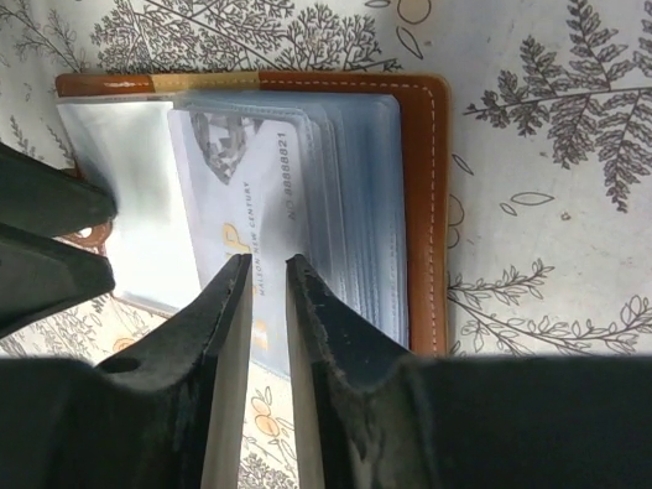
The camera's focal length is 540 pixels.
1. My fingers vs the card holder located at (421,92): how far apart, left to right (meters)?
Laterally, the card holder located at (421,92) lies away from the gripper tips by 0.038 m to the right.
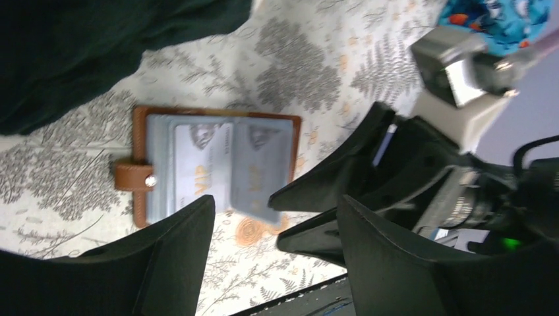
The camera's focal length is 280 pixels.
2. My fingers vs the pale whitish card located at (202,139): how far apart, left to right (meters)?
Laterally, the pale whitish card located at (202,139) lies away from the gripper tips by 0.064 m to the left.
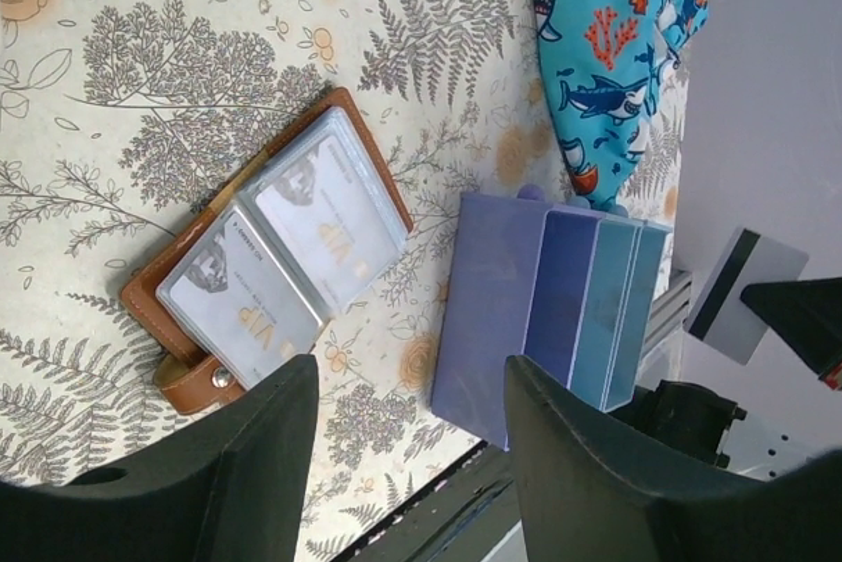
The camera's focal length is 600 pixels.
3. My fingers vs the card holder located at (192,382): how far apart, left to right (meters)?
Laterally, the card holder located at (192,382) lies away from the gripper tips by 0.103 m to the left.
